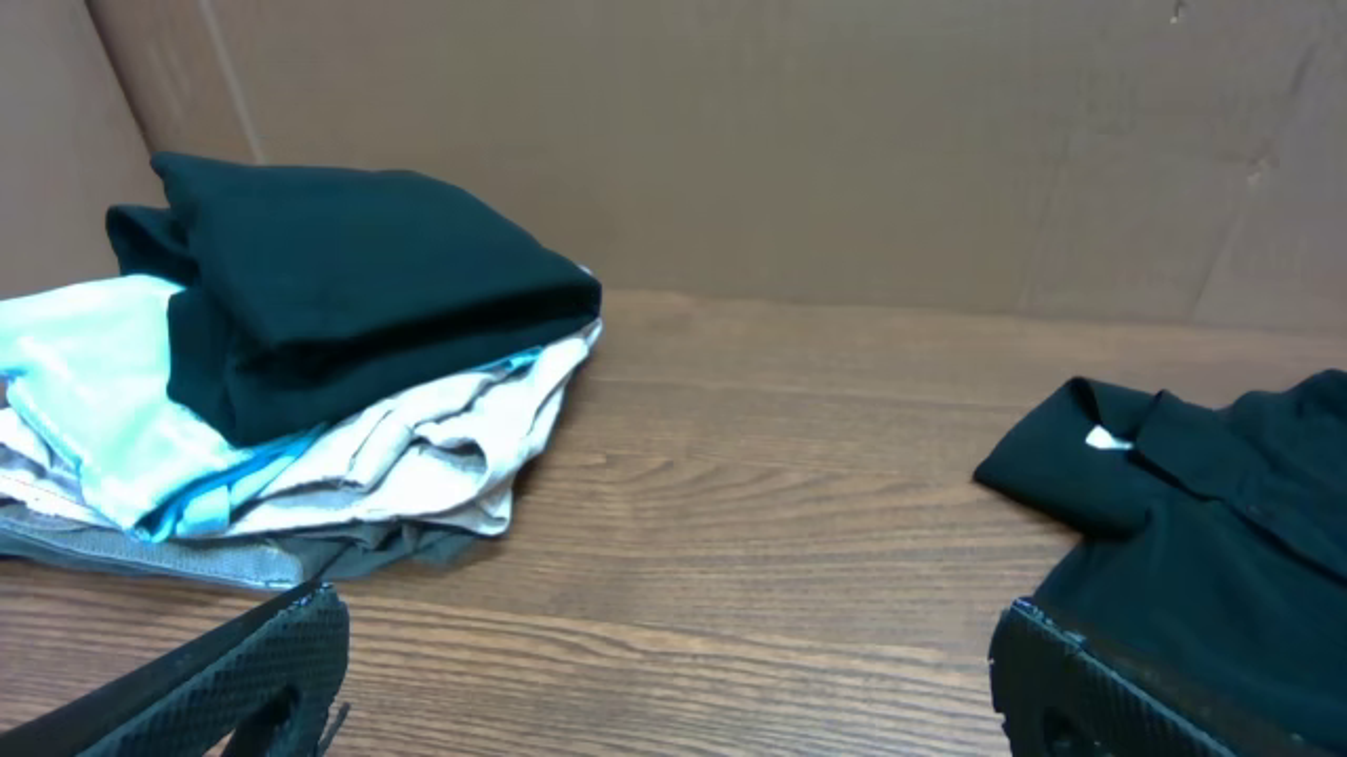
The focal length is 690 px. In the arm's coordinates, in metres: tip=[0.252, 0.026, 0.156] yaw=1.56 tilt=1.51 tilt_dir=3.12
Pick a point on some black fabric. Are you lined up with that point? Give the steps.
Black fabric: at (367, 282)
Going straight down, the gripper lands: below the picture
Error right in the picture ≈ -0.150 m
Error up in the picture ≈ 0.248 m
Picture right, in the arm's axes = (cos(yaw), sin(yaw)) = (cos(1.56), sin(1.56)) = (0.011, 1.000)
Picture up, in the arm's axes = (-sin(yaw), cos(yaw)) = (-1.000, 0.011)
Move = error right × picture right + error up × picture up = -0.150 × (0.011, 1.000) + 0.248 × (-1.000, 0.011) = (-0.250, -0.147) m
Target = tip + move = (0.252, 0.026) + (-0.250, -0.147) = (0.002, -0.121) m
Length of the move = √((-0.250)² + (-0.147)²) = 0.290 m
Lined up (within 0.02 m)? 0.290 ≥ 0.02, so no
